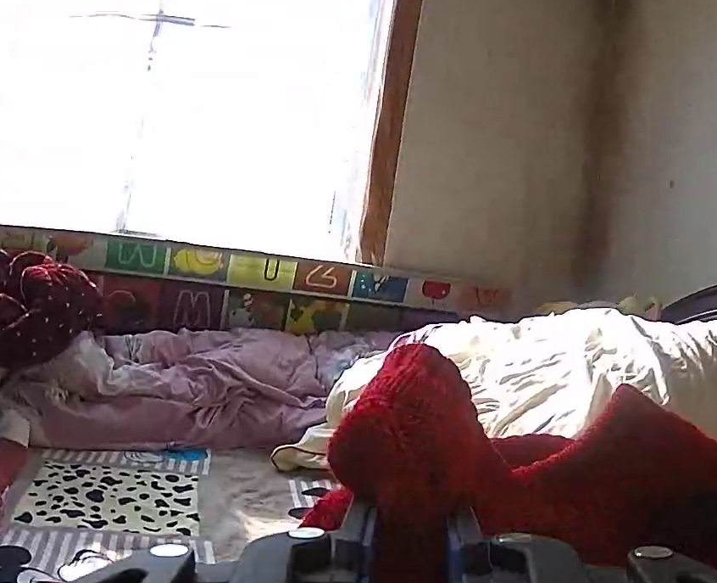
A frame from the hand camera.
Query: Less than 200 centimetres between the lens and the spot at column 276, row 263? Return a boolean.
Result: True
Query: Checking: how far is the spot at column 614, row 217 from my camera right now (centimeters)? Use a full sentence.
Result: In camera coordinates, the spot at column 614, row 217 has a depth of 190 centimetres.
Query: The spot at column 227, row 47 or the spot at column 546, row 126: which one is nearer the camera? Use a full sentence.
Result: In the comparison between the spot at column 227, row 47 and the spot at column 546, row 126, the closer to the camera is the spot at column 227, row 47.
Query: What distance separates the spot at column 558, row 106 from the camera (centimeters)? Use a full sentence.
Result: The camera's distance to the spot at column 558, row 106 comes out to 194 centimetres.
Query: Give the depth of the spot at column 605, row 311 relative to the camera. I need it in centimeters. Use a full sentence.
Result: The range from the camera to the spot at column 605, row 311 is 116 centimetres.
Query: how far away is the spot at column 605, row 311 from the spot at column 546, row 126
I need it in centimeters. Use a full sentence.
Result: Going straight from the spot at column 546, row 126 to the spot at column 605, row 311 covers 98 centimetres.
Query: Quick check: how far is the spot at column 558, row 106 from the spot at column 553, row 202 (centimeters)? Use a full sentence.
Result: The estimated distance from the spot at column 553, row 202 to the spot at column 558, row 106 is 32 centimetres.
